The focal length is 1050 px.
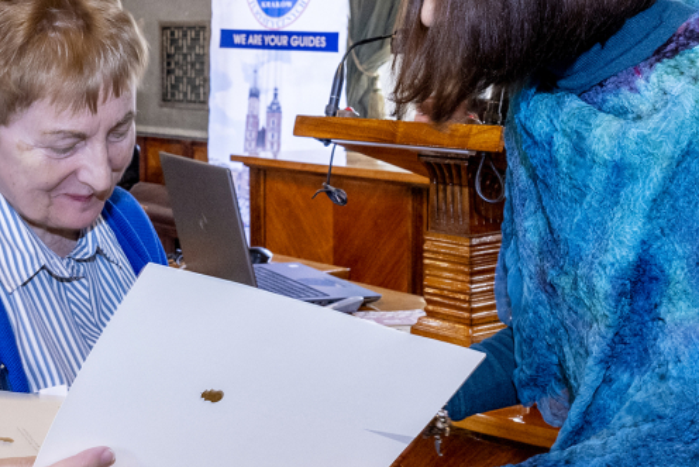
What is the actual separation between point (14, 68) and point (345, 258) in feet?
10.5

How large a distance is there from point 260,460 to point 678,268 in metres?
0.40

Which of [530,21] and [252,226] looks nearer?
[530,21]

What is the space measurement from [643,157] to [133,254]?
770 mm

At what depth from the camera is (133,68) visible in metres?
1.24

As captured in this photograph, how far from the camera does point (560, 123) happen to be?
0.93 metres

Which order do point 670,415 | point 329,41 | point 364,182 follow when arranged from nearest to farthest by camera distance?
point 670,415 < point 364,182 < point 329,41

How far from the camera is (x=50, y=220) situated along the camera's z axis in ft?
4.05

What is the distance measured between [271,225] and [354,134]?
102 inches

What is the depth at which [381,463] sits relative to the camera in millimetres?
989

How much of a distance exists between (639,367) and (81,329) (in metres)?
0.68

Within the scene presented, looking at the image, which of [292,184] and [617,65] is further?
[292,184]

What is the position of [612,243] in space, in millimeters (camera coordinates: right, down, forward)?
(215, 8, 867)

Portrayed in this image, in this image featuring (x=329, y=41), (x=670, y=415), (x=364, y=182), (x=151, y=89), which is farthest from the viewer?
(x=151, y=89)

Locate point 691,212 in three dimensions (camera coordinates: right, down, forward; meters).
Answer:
(0.27, -0.02, 0.84)

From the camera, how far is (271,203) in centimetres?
446

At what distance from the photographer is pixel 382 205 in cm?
415

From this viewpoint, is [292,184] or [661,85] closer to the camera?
[661,85]

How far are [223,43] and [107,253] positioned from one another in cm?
492

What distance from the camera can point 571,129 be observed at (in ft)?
3.01

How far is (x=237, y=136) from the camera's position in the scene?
6.06 meters

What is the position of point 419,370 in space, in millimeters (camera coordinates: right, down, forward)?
(61, 119, 928)

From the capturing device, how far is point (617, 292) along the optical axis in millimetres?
862
